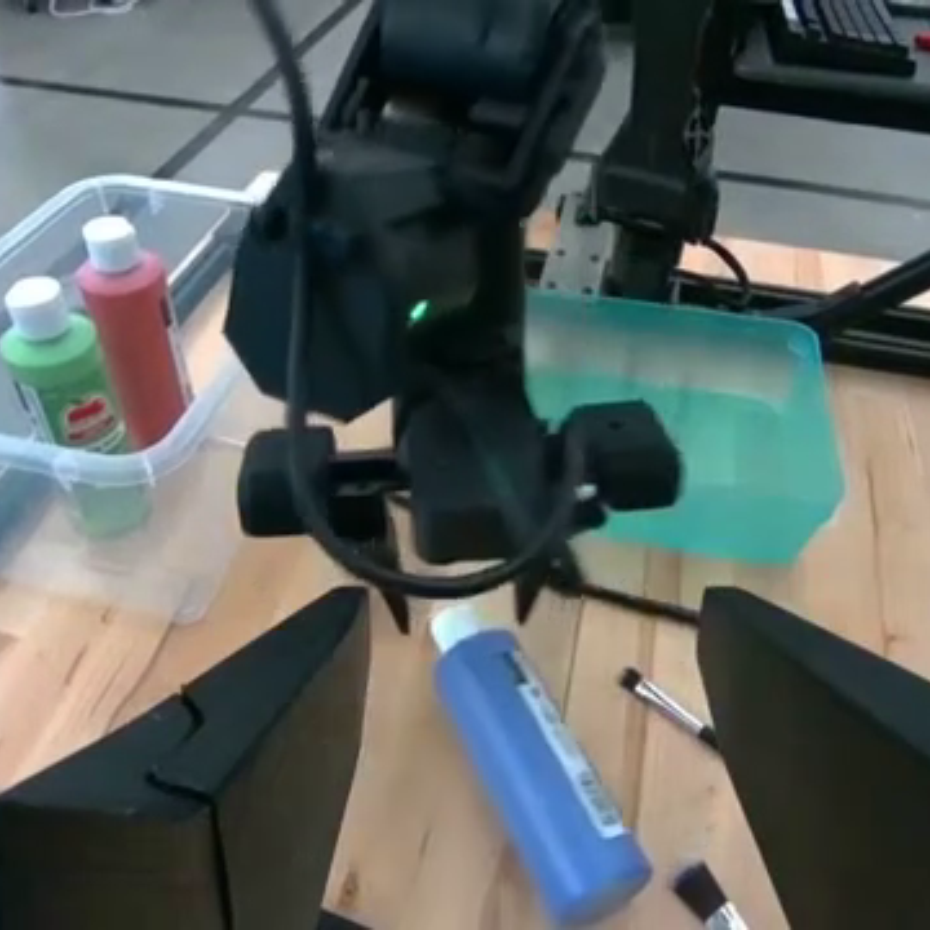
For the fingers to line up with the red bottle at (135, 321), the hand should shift 7.8 inches left.
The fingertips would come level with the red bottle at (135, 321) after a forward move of 14.9 inches.
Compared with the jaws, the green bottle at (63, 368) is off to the left.
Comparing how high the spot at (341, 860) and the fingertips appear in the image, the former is lower.
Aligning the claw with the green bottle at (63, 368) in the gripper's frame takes 8.7 inches left and 1.6 inches down.
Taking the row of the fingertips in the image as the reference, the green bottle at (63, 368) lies above it.
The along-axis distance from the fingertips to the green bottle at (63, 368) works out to 13.1 inches.
